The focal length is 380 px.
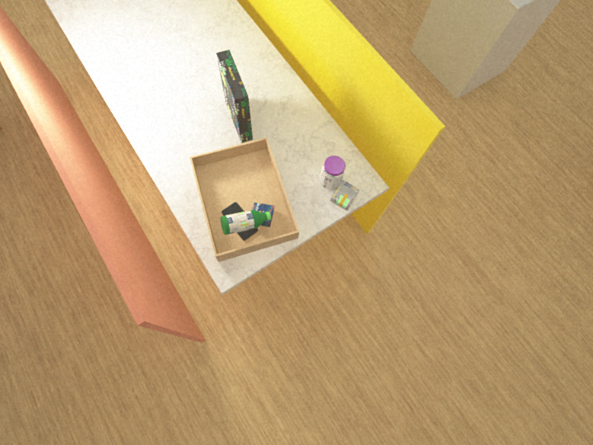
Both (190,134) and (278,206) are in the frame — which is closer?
(278,206)

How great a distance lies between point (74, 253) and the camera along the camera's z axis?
2.018m

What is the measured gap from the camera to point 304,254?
2.080 metres

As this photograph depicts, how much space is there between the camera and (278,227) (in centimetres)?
141.3

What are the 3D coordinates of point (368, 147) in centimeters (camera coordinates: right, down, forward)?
(30.2, -31.7, 161.2)

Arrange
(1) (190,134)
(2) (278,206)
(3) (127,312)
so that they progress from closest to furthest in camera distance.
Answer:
1. (2) (278,206)
2. (1) (190,134)
3. (3) (127,312)

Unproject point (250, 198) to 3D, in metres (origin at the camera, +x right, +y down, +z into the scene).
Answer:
(-0.176, -0.091, 1.447)

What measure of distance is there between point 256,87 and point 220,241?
0.703 m

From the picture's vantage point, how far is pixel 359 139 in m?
1.635

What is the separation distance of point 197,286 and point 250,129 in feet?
3.045

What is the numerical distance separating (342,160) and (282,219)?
0.310 meters

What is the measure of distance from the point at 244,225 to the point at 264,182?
25.1 cm

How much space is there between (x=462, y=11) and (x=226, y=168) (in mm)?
1651

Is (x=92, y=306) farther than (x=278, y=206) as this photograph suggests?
Yes

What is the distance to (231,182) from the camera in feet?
4.811

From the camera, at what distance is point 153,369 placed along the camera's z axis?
1.844 metres

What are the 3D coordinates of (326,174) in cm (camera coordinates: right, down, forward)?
(10.7, -17.6, 138.2)

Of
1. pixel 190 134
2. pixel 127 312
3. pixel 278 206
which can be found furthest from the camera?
pixel 127 312

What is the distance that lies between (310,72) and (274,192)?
61.7cm

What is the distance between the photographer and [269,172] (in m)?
1.489

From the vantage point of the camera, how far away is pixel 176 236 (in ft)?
6.816

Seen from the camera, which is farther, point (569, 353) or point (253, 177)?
point (569, 353)

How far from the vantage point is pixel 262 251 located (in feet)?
4.531
